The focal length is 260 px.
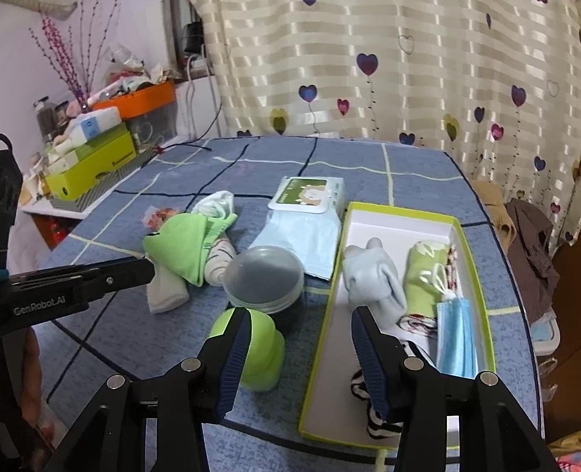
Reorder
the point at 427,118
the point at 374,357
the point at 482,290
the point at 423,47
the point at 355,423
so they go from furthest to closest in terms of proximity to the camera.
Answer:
1. the point at 427,118
2. the point at 423,47
3. the point at 482,290
4. the point at 355,423
5. the point at 374,357

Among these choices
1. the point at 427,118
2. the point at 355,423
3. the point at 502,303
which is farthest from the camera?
the point at 427,118

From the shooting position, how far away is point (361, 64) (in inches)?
22.66

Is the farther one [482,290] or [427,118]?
[427,118]

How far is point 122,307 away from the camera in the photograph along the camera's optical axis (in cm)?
26.9

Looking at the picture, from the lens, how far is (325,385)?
0.193 metres

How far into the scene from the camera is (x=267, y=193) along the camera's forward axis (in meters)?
0.438

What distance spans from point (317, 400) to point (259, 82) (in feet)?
2.356

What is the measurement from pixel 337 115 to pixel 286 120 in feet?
0.453

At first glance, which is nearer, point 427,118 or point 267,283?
point 267,283

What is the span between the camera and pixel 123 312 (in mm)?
264

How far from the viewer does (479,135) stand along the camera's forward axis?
550mm

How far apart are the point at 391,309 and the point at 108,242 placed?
1.442 feet

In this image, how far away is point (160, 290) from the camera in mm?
268

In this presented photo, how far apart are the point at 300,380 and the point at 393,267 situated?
0.134 meters

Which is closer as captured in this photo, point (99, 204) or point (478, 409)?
point (478, 409)

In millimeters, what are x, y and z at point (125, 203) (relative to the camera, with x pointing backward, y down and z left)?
(-474, -71, 348)

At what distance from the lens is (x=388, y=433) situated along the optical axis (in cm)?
15.0

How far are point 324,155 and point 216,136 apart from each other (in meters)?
0.465

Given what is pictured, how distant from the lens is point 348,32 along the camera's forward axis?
516 mm

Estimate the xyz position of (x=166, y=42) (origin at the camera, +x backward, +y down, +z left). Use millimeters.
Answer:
(-641, -665, 428)

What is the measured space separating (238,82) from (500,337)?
0.782m

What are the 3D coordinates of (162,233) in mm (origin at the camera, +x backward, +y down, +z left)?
(-289, -4, 152)
